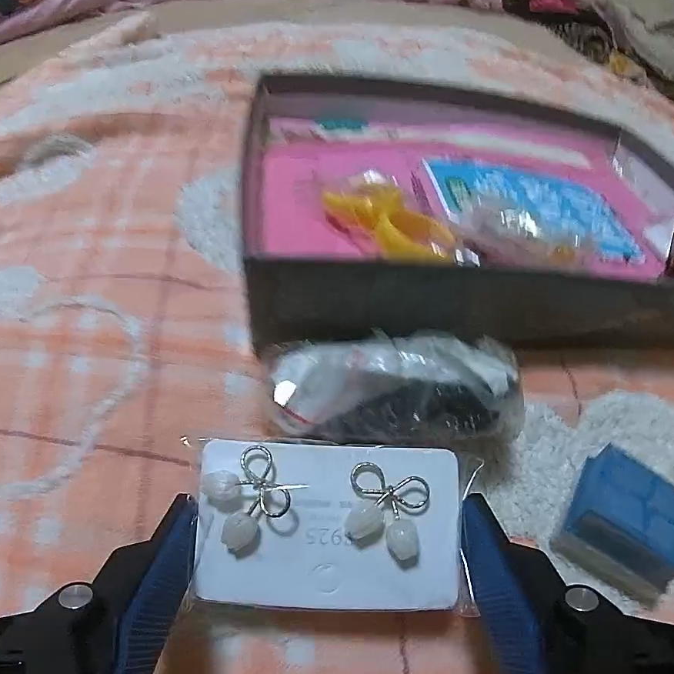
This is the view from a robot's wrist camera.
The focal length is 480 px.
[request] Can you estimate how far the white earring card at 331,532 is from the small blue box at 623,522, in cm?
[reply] 8.4 cm
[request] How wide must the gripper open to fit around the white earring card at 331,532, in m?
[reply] 0.040 m
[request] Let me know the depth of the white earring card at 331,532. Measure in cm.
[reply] 10.6 cm
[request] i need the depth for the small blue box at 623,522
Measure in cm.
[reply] 11.2 cm
